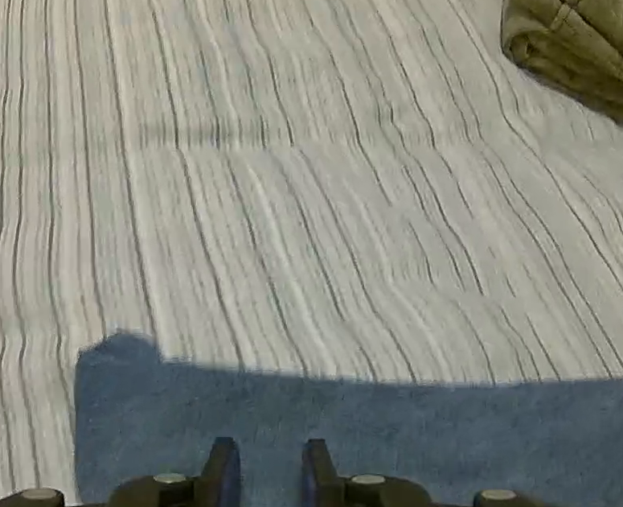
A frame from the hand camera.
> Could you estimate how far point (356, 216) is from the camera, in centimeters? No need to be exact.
30 centimeters.
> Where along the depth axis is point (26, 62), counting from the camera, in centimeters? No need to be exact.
Its depth is about 32 centimeters.
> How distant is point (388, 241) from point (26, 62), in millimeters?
Around 234 millimeters, point to point.
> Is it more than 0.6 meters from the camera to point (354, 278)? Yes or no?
No.
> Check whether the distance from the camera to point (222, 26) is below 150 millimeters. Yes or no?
No.
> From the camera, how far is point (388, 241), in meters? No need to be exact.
About 0.30 meters from the camera.
